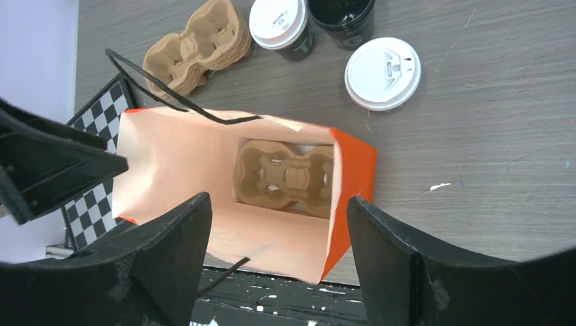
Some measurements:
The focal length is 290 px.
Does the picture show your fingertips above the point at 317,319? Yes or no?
yes
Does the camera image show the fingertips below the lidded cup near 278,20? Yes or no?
yes
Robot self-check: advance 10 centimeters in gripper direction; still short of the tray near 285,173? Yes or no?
yes
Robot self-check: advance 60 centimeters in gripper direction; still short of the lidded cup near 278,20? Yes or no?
no
